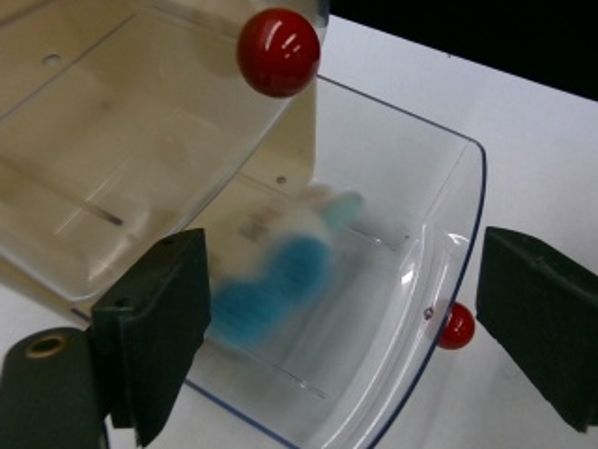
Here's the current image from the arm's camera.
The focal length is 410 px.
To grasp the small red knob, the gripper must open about 1.1 centimeters.
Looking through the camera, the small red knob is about 14.1 centimeters away.
